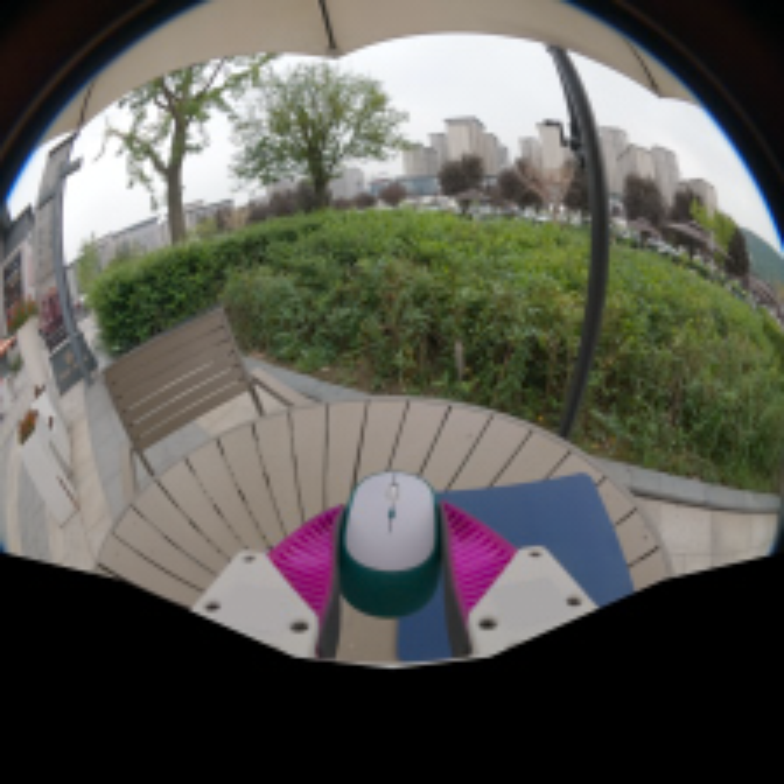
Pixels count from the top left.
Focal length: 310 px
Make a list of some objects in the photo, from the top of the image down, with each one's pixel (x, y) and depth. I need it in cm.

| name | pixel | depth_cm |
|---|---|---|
| brown slatted chair | [190, 369] | 79.0 |
| blue mouse pad | [568, 516] | 29.5 |

